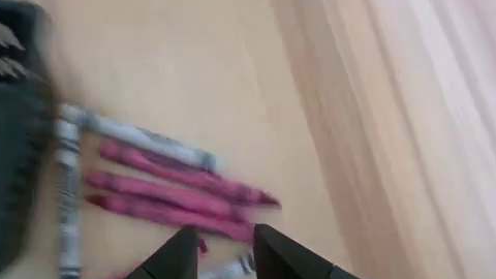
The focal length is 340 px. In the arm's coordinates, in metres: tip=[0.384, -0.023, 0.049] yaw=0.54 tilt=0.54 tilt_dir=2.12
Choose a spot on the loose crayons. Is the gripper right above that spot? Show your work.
Loose crayons: pixel (166, 190)
Going straight down, the gripper lands at: (222, 237)
Offset right in the image: about -0.027 m
Offset up in the image: about 0.022 m
Image right, in the arm's axes = (cos(yaw), sin(yaw)) = (cos(0.54), sin(0.54)) = (0.858, 0.514)
Image up, in the arm's axes = (-sin(yaw), cos(yaw)) = (-0.514, 0.858)
Move = offset right * image right + offset up * image up = -0.027 * (0.858, 0.514) + 0.022 * (-0.514, 0.858) = (-0.034, 0.005) m
New position = tip + move = (0.384, -0.023) + (-0.034, 0.005) = (0.350, -0.018) m
Distance to move = sqrt((-0.034)^2 + 0.005^2) = 0.034 m
Lined up (within 0.02 m)? 0.034 >= 0.02, so no
